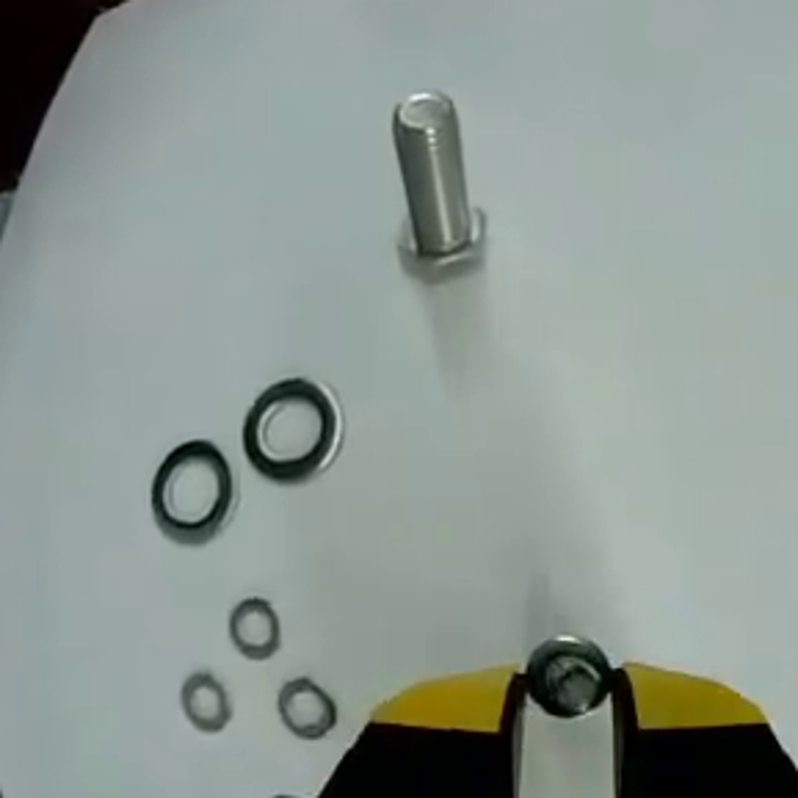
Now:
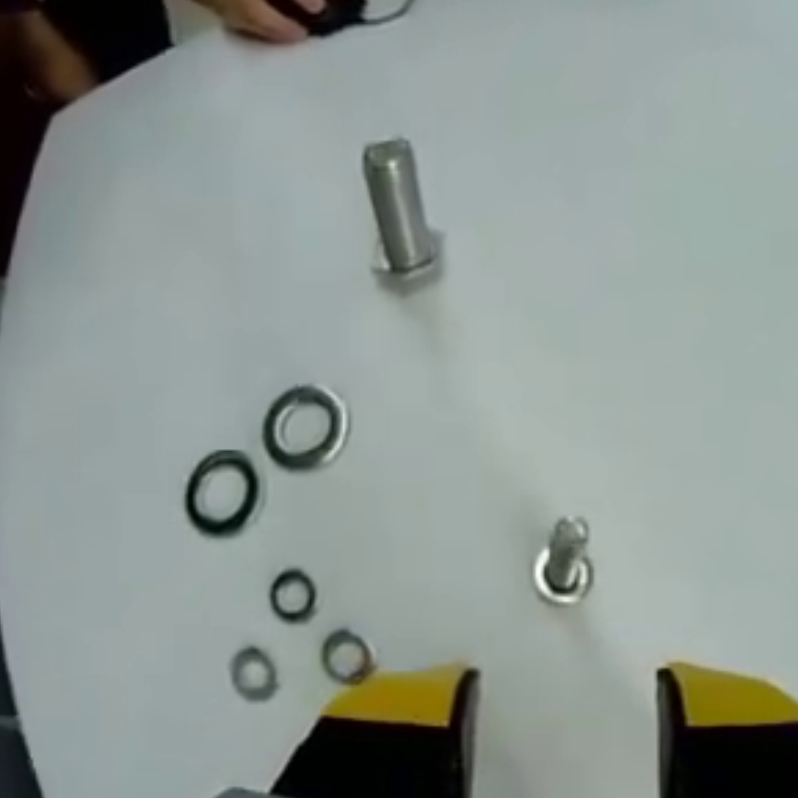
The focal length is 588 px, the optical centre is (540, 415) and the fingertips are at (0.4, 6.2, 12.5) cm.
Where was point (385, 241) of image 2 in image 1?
[414, 218]
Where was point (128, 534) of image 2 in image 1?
[91, 518]
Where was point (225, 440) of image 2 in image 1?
[201, 430]
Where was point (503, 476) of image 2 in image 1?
[512, 506]
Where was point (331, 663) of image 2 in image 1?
[287, 710]
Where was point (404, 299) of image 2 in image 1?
[430, 288]
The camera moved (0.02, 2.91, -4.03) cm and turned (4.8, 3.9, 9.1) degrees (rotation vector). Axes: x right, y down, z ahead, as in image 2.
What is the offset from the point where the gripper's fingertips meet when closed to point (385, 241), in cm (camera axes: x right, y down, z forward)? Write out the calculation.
Same point in image 1: (414, 218)
Lens distortion: small
Without the rotation = (414, 218) rotated by (-4.8, -3.9, -9.1) degrees = (349, 293)
Shift in y = 293 - 241 = 52 px
Pixels from centre = 293 - 415 = -122 px
Depth = (focal length · move down - pixels from centre · move ahead) / shift = (588 · 2.91 - (-122) · (-4.03)) / 52 = (1711.08 - 491.66) / 52 = 1219.42 / 52 = 23.5 cm
Right of the camera ≈ -6.6 cm
Down from the camera ≈ -7.4 cm
From the fingertips = (right, down, depth) - fingertips = (-6.6, -7.4, 23.5) - (0.4, 6.2, 12.5) = (-7.0, -13.6, 11.0) cm
If I closed now, would that point be between the fingertips? no
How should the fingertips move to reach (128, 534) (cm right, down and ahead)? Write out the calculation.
Same point in image 1: (91, 518)
Lens distortion: too large to triangulate
Estimated depth ≈ 19.4 cm
Right of the camera ≈ -16.9 cm
Down from the camera ≈ 4.9 cm
From the fingertips = (right, down, depth) - fingertips = (-16.9, 4.9, 19.4) - (0.4, 6.2, 12.5) = (-17.3, -1.3, 6.9) cm
If I closed now, would that point be between the fingertips? no
